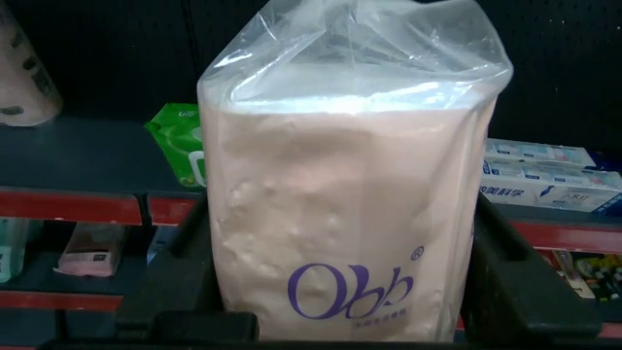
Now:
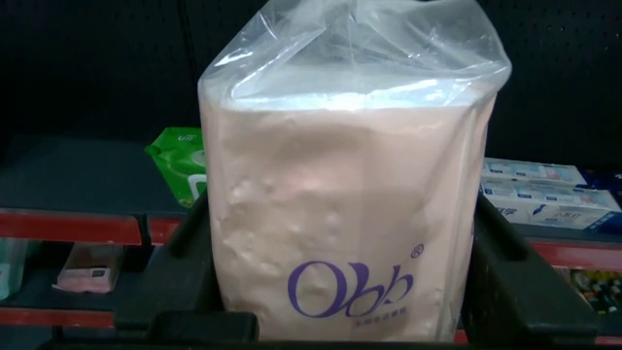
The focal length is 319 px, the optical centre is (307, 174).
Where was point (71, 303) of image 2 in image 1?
[73, 287]
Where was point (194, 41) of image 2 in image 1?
[195, 19]
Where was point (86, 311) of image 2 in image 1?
[87, 295]
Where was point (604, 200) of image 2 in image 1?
[613, 182]
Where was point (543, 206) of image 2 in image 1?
[551, 187]
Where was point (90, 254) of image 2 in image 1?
[91, 238]
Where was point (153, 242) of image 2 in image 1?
[153, 222]
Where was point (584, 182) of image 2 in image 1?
[593, 164]
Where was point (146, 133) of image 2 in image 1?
[146, 113]
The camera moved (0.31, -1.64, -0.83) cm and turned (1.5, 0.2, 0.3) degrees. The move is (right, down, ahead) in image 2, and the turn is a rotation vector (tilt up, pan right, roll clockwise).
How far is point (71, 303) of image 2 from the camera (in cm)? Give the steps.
Match in image 1: (73, 287)
Lens distortion: small
Without the rotation = (73, 287) rotated by (-1.5, -0.2, -0.3) degrees = (70, 298)
Shift in y = 298 - 303 = -5 px, too small to triangulate
Estimated depth: about 72.4 cm
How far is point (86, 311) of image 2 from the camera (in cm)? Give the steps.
Match in image 1: (87, 295)
Lens distortion: small
Without the rotation = (87, 295) rotated by (-1.5, -0.2, -0.3) degrees = (84, 306)
Shift in y = 306 - 311 = -5 px, too small to triangulate
Estimated depth: about 71.7 cm
